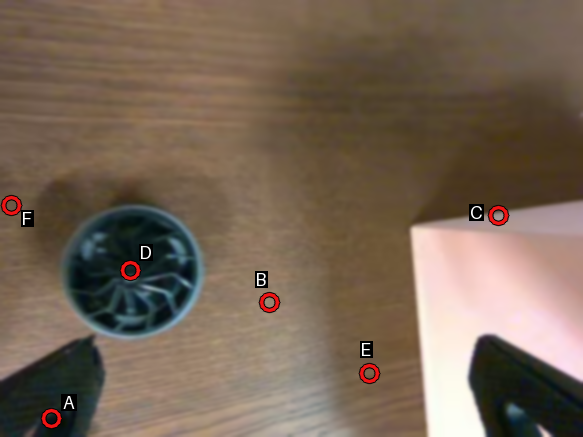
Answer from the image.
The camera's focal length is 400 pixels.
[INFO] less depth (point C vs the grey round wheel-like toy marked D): The grey round wheel-like toy marked D
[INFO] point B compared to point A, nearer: Point A
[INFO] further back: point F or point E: Point E
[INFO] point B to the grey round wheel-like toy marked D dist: 0.068m
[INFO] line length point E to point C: 0.110m
